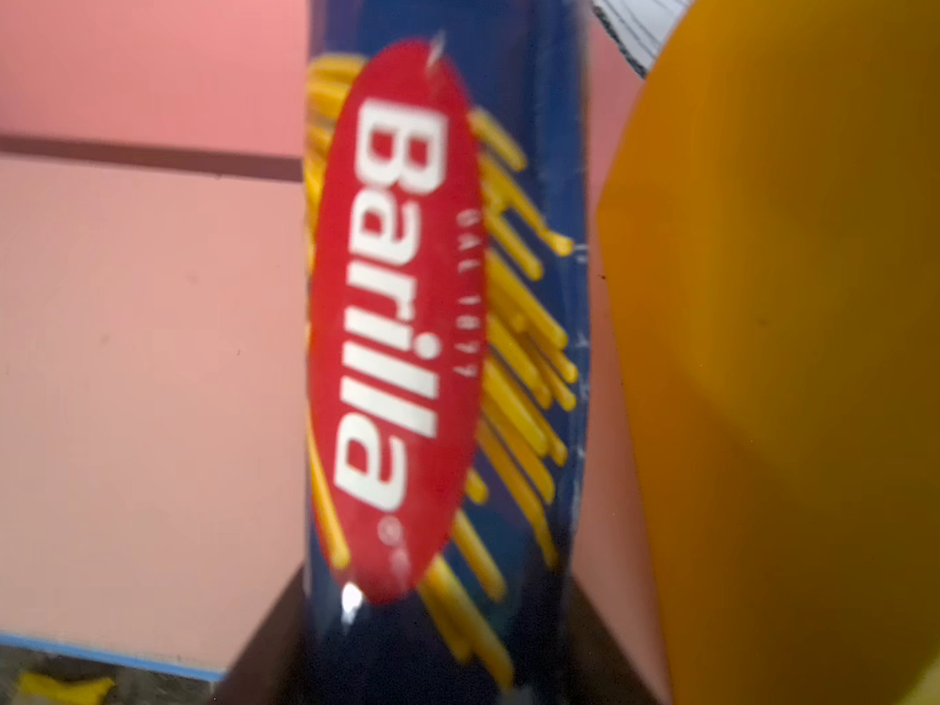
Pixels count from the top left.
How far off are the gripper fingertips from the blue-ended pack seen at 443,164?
Distance from the claw tips to the blue-ended pack seen at 443,164 is estimated at 7.8 cm.

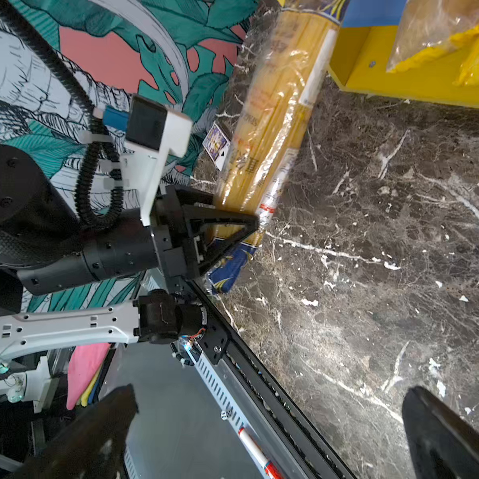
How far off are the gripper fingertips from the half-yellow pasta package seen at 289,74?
Distance from the claw tips to the half-yellow pasta package seen at 289,74 is estimated at 21.1 cm.

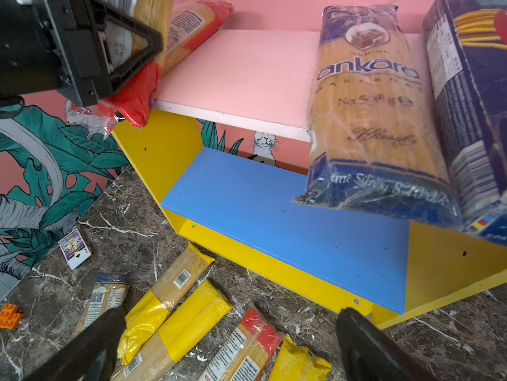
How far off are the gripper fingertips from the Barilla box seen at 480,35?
Distance from the claw tips to the Barilla box seen at 480,35 is estimated at 24.7 cm.

